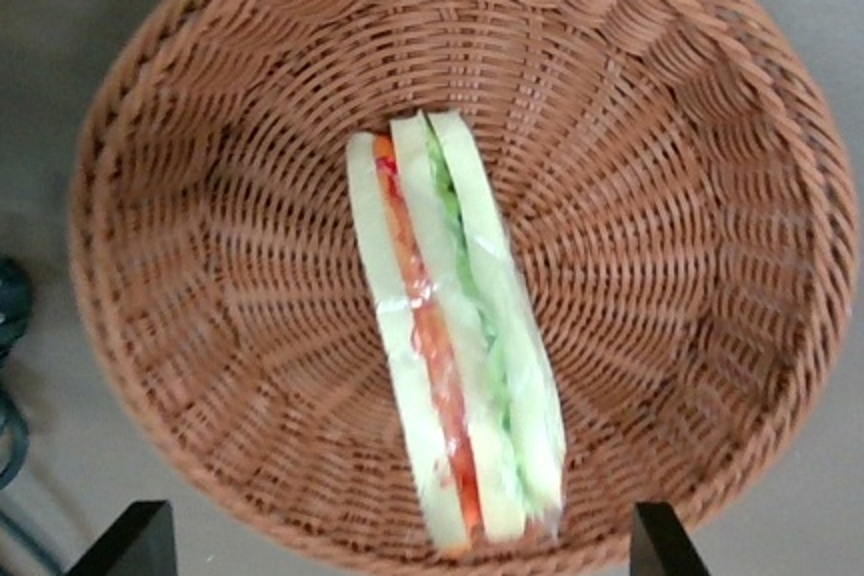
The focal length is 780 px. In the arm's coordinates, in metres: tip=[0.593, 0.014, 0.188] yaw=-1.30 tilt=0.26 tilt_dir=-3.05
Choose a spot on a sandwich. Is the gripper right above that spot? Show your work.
Sandwich: pixel (473, 383)
Going straight down, the gripper lands at: (443, 288)
Offset right in the image ≈ 0.011 m
Offset up in the image ≈ -0.025 m
Image right, in the arm's axes = (cos(yaw), sin(yaw)) = (cos(-1.30), sin(-1.30)) = (0.267, -0.964)
Image up, in the arm's axes = (-sin(yaw), cos(yaw)) = (0.964, 0.267)
Move = offset right × image right + offset up × image up = 0.011 × (0.267, -0.964) + (-0.025) × (0.964, 0.267) = (-0.021, -0.017) m
Goal = tip + move = (0.593, 0.014) + (-0.021, -0.017) = (0.572, -0.003) m
Distance to move = √((-0.021)² + (-0.017)²) = 0.027 m
Lined up (within 0.02 m)? 0.027 ≥ 0.02, so no
